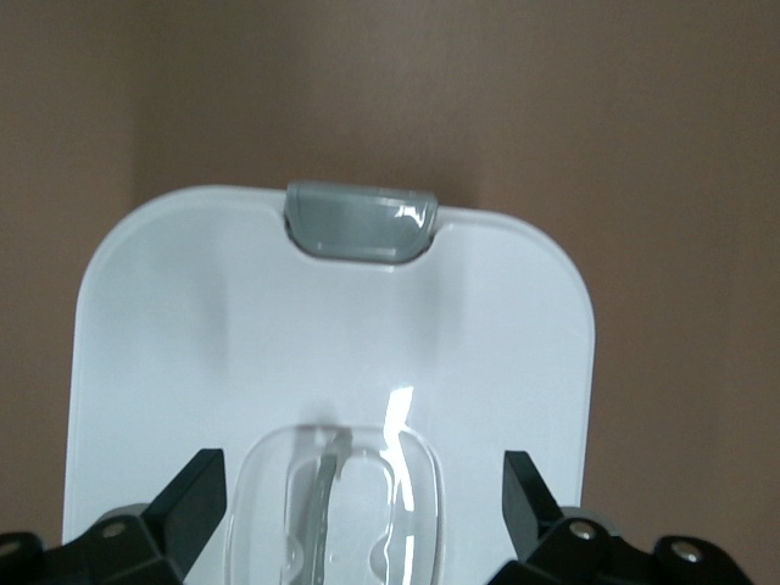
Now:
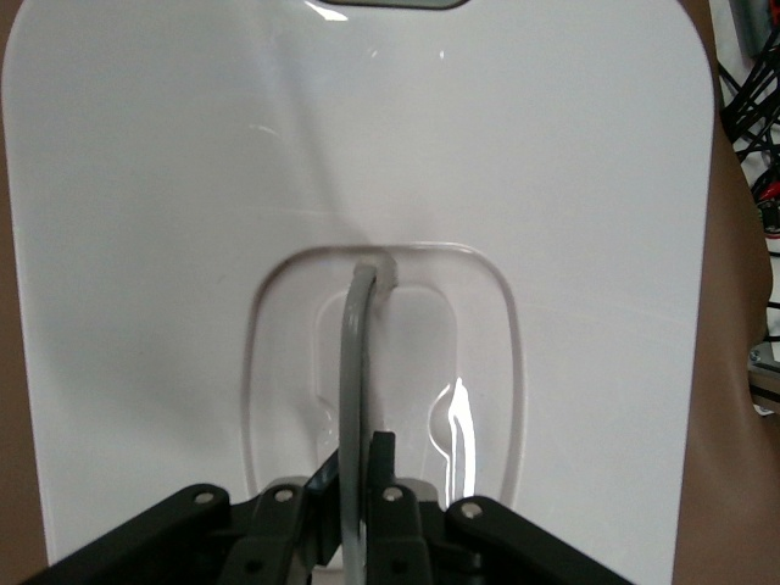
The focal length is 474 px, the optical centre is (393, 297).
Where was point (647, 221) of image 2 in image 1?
out of view
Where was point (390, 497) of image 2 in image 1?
on the gripper
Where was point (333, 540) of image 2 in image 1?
on the gripper
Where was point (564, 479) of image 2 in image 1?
out of view
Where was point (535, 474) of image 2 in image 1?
out of view
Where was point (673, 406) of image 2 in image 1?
out of view
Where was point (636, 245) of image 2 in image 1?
out of view
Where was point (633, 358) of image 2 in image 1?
out of view
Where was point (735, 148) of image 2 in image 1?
out of view
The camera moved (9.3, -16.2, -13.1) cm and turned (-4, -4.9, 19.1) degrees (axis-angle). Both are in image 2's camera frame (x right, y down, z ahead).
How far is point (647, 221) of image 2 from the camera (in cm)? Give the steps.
Match in image 1: out of view, so can't triangulate
Depth ≈ 16.6 cm
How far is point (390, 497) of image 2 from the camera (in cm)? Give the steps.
Match in image 1: it moves with the camera, so can't triangulate
Depth ≈ 11.6 cm
